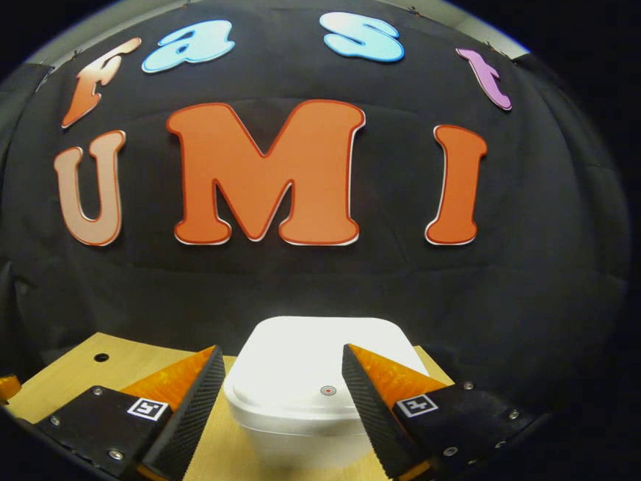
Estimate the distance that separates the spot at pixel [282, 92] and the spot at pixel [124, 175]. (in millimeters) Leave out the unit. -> 340
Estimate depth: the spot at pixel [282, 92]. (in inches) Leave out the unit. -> 12.8
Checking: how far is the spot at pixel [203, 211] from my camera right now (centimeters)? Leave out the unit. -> 36.4
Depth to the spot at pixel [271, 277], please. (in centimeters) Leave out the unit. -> 43.0
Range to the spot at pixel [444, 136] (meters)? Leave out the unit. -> 0.382
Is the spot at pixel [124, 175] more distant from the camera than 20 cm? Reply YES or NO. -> YES
